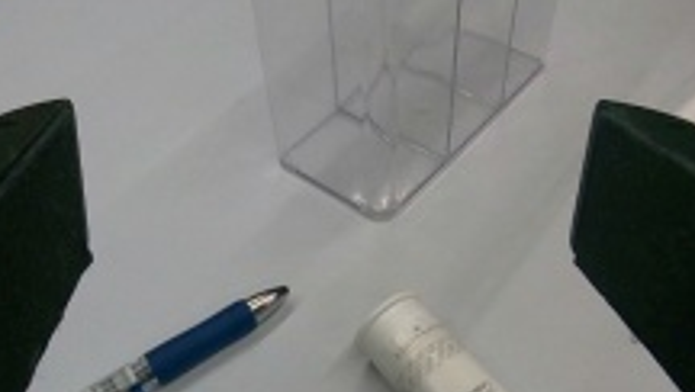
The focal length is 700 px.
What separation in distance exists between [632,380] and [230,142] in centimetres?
18.5

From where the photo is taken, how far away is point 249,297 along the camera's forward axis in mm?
246

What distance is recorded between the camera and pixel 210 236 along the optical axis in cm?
27.7

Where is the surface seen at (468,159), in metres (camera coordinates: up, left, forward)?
(0.016, -0.050, 0.301)

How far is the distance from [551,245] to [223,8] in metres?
0.228

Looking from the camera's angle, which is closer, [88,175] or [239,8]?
[88,175]

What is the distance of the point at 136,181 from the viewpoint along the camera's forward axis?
0.300 metres

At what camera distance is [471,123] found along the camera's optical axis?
11.64 inches

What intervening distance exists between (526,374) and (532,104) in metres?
0.136

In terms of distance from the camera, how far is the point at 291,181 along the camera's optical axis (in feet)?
0.970

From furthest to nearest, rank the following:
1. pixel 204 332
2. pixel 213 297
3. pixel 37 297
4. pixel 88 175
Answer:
pixel 88 175
pixel 213 297
pixel 204 332
pixel 37 297

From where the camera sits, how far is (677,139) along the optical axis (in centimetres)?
9.4

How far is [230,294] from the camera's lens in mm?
259

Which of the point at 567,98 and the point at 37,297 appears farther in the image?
the point at 567,98

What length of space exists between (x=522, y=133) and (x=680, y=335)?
0.740 ft

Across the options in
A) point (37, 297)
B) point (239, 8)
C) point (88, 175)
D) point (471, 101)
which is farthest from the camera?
point (239, 8)

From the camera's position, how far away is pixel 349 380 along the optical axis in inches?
9.17

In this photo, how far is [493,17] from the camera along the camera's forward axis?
0.265 metres

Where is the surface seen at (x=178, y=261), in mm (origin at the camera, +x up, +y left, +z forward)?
(-26, 66, 270)

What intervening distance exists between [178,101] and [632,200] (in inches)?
10.72

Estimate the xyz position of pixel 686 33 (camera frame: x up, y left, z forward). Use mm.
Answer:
(79, -163, 349)

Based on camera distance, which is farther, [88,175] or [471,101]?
[88,175]

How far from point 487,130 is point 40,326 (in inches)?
9.82
